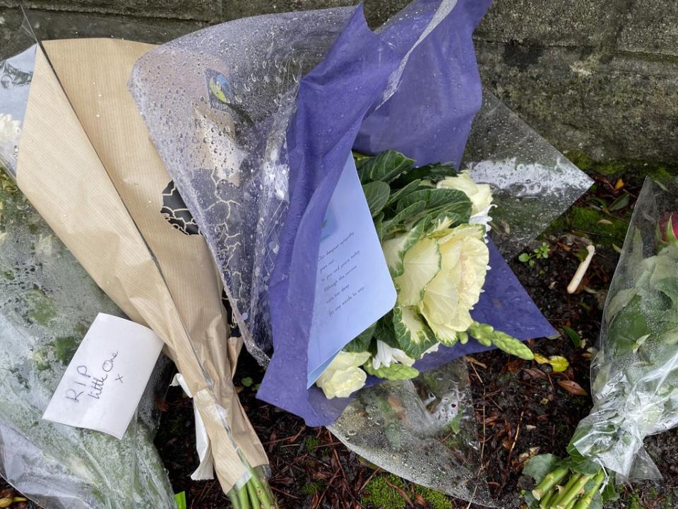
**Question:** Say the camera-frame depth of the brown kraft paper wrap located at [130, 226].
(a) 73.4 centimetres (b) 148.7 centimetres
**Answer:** a

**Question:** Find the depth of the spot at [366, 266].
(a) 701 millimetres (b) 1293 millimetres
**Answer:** a

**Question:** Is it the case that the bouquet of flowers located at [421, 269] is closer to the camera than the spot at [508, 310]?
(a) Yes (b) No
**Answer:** a

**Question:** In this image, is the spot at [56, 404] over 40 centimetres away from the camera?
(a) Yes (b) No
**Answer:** a

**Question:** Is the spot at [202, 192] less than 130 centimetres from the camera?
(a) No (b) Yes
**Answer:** b

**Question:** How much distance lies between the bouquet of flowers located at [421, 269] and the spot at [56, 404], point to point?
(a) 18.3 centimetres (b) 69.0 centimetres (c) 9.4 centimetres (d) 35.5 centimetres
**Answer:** d

